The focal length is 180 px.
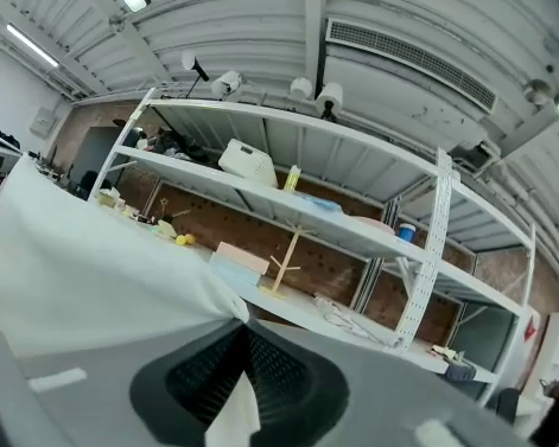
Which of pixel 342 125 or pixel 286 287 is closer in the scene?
pixel 286 287

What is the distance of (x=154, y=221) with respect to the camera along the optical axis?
40.95 inches

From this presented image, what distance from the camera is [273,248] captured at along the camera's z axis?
4.425 ft

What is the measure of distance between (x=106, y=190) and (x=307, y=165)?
1.460 m

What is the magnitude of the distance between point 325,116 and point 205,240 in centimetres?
122.2

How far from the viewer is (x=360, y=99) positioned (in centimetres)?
125.3

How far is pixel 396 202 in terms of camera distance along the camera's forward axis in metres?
1.218

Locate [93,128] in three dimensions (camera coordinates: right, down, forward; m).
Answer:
(-2.045, -1.146, 1.240)

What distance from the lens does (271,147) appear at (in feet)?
3.902

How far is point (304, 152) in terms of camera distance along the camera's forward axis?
1116 millimetres

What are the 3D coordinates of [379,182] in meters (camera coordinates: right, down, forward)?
(0.637, -0.263, 1.094)

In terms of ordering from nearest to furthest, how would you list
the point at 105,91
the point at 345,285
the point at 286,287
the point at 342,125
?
the point at 286,287
the point at 345,285
the point at 342,125
the point at 105,91

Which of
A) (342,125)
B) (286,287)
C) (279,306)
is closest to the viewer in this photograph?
(279,306)

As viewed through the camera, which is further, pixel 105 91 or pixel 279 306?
pixel 105 91

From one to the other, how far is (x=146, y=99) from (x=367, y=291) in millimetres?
2139

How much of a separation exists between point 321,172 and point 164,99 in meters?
1.226

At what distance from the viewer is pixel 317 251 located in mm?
1336

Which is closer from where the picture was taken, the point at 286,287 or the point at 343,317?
the point at 343,317

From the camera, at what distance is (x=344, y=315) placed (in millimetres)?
690

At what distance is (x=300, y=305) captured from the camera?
76.8cm

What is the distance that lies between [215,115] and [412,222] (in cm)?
162.1

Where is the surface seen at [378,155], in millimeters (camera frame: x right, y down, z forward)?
(515, -346, 873)

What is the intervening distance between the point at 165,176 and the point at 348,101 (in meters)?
1.614
